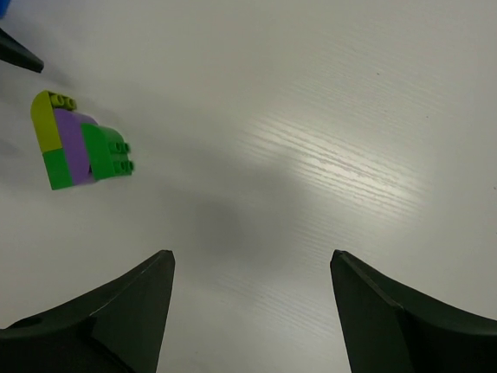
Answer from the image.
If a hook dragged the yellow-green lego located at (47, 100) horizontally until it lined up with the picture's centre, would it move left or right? right
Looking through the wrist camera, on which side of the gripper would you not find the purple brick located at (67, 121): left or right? right
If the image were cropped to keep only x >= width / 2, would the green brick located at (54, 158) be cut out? yes
